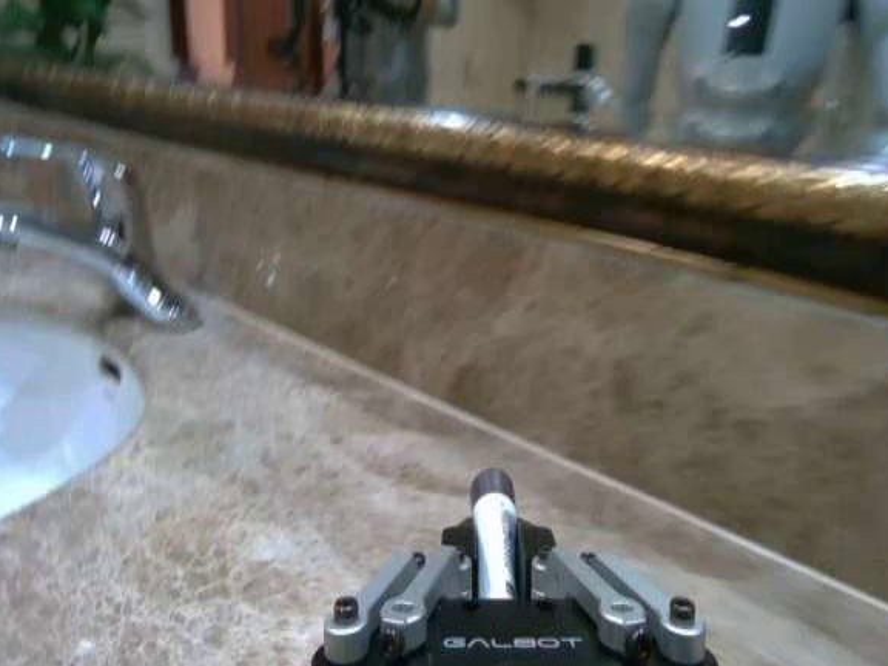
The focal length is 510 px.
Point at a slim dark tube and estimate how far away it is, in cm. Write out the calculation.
Location: (494, 541)
Opposite edges: (473, 535), (517, 533)
Size in the image = √((517 - 473)² + (535 - 533)²) = 44 px
Real size ≈ 1.7 cm
Distance = focal length × real size / size in the image = 510 × 1.7 / 44 = 19.7 cm
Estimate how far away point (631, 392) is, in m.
0.350
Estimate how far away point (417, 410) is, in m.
0.427
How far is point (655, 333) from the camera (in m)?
0.335
